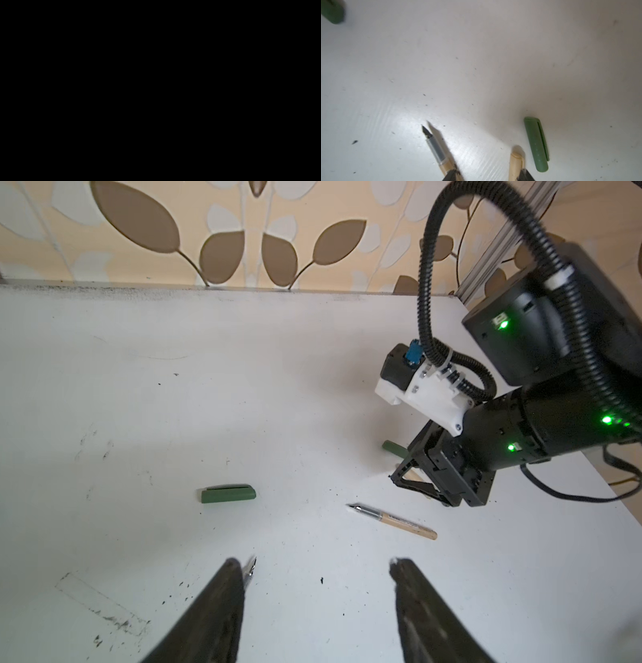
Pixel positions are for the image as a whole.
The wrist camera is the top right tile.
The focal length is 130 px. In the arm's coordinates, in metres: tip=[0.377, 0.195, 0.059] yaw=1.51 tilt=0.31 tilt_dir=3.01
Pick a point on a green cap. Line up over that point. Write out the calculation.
Green cap: pixel (535, 144)
Spot straight below the gripper: (485, 146)
Offset right in the picture ≈ 0.053 m
Offset up in the picture ≈ 0.006 m
Picture right, in the arm's axes = (cos(yaw), sin(yaw)) = (cos(1.51), sin(1.51)) = (0.061, 0.998)
Picture up, in the arm's axes = (-sin(yaw), cos(yaw)) = (-0.998, 0.061)
Move = offset right * picture right + offset up * picture up = 0.053 * (0.061, 0.998) + 0.006 * (-0.998, 0.061) = (-0.003, 0.053) m
New position = tip + move = (0.377, 0.195) + (-0.003, 0.053) = (0.374, 0.248) m
Length of the move = sqrt((-0.003)^2 + 0.053^2) = 0.053 m
Lined up before the move (within 0.02 m)? 0.053 >= 0.02, so no
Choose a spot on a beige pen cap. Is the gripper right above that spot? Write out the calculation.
Beige pen cap: pixel (514, 177)
Spot straight below the gripper: (485, 146)
Offset right in the picture ≈ 0.032 m
Offset up in the picture ≈ -0.032 m
Picture right, in the arm's axes = (cos(yaw), sin(yaw)) = (cos(1.51), sin(1.51)) = (0.061, 0.998)
Picture up, in the arm's axes = (-sin(yaw), cos(yaw)) = (-0.998, 0.061)
Move = offset right * picture right + offset up * picture up = 0.032 * (0.061, 0.998) + (-0.032) * (-0.998, 0.061) = (0.034, 0.030) m
New position = tip + move = (0.377, 0.195) + (0.034, 0.030) = (0.411, 0.225) m
Length of the move = sqrt(0.034^2 + 0.030^2) = 0.045 m
Lined up (within 0.02 m)? 0.045 >= 0.02, so no
